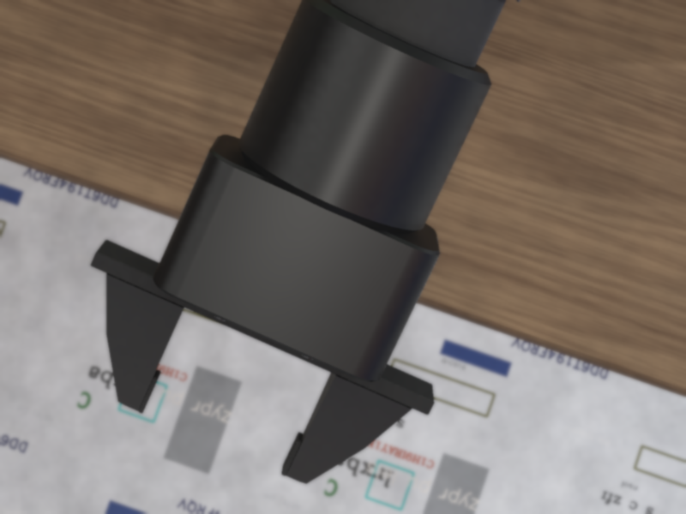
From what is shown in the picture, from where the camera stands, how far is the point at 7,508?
1.768 metres

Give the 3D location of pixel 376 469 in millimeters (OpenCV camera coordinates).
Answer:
(36, 227, 1774)

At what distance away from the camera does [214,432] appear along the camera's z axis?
1778 mm

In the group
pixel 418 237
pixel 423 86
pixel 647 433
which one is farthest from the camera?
pixel 647 433

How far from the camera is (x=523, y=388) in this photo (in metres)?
1.785

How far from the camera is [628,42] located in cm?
101.9

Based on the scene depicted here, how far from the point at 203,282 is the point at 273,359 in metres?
1.215

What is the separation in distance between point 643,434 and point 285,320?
1259mm

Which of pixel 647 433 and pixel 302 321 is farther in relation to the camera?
pixel 647 433

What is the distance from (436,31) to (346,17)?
0.031 m

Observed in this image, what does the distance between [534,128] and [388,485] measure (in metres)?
0.828

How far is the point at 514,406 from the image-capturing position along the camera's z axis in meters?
1.783

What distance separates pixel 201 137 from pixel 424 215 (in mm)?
446

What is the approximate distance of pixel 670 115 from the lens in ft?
3.325

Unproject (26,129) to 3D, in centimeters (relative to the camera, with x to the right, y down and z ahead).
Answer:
(-19.3, -7.7, 101.1)

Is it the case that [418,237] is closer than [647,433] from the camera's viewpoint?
Yes

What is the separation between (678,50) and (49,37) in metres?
0.386

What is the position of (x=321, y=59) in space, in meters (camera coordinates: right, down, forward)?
(-0.007, -0.066, 0.557)

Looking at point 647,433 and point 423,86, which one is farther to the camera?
point 647,433

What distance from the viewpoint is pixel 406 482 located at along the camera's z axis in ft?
5.816

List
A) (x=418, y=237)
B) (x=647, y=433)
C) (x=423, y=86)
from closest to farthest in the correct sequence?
(x=423, y=86) < (x=418, y=237) < (x=647, y=433)

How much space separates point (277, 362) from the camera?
178.8 cm

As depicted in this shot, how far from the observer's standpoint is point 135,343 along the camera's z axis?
603 mm
